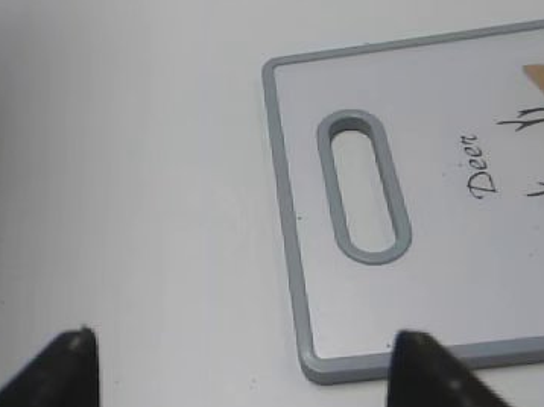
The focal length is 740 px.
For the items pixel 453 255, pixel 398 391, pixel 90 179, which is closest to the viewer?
pixel 398 391

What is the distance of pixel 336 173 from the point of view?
423 mm

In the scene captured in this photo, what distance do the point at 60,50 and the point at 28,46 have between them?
0.03 metres

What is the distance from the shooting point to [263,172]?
1.414 feet

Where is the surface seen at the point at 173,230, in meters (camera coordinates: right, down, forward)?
(-0.054, 0.015, 0.409)

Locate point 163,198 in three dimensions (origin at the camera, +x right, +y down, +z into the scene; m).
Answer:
(-0.062, -0.003, 0.423)

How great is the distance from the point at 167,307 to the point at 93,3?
0.27 metres

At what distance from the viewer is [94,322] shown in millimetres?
376

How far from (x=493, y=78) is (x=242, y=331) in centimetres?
22.2

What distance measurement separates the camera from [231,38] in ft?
1.65

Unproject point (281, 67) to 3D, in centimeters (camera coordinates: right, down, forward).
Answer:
(0.6, -8.7, 47.8)

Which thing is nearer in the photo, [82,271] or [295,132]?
[82,271]

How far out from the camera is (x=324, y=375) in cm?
34.8

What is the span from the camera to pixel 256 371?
1.168 ft

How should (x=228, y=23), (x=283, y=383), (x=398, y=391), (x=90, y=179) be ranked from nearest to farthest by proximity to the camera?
(x=398, y=391)
(x=283, y=383)
(x=90, y=179)
(x=228, y=23)

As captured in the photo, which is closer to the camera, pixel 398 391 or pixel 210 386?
pixel 398 391

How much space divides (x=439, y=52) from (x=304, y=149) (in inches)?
4.57

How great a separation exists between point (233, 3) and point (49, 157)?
0.18m

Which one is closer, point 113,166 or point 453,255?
point 453,255

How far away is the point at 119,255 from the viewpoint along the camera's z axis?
400 millimetres

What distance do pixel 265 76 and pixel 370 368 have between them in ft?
0.68

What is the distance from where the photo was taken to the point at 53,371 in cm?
10.0

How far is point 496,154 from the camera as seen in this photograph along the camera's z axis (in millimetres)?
424
